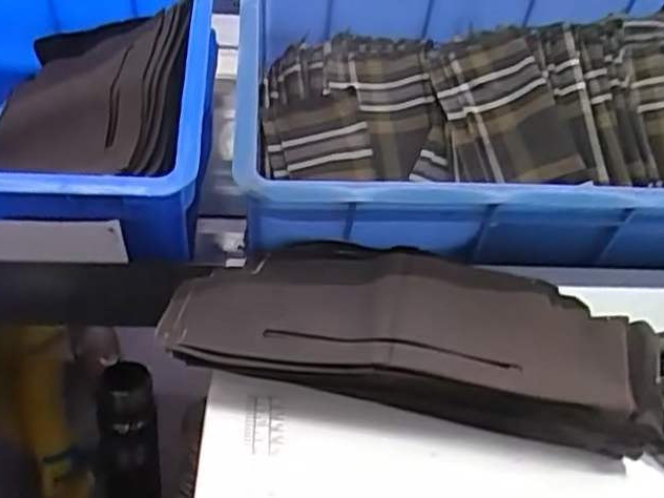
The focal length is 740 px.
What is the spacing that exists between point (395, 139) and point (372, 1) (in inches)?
9.00

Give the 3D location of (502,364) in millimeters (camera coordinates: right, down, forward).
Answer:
(103, 69, 447)

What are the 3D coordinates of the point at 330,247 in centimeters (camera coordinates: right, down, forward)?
(-0.1, -0.1, 59.7)

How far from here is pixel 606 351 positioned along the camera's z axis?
47.5cm

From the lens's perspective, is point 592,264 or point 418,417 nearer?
point 418,417

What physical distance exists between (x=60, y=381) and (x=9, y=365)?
0.07 meters

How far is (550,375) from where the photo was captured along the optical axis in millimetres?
445

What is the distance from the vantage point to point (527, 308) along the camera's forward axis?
0.53 metres

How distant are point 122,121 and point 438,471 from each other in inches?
14.94

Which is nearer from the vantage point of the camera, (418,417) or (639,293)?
(418,417)

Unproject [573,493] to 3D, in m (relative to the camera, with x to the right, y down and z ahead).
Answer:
(0.138, 0.140, 0.428)

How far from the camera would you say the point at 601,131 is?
0.65 metres

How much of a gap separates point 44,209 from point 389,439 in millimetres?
302

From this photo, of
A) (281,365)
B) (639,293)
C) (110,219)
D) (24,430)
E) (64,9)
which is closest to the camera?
(281,365)

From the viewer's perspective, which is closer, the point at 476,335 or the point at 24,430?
the point at 476,335

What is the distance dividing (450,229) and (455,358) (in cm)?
18.6

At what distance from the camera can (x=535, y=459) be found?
0.43 meters

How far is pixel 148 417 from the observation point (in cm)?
87.0

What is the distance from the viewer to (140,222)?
0.56 metres

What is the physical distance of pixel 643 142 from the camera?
652 mm

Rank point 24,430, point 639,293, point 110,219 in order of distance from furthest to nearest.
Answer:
point 24,430 → point 639,293 → point 110,219

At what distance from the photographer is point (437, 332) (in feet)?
1.52

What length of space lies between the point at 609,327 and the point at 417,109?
0.28m
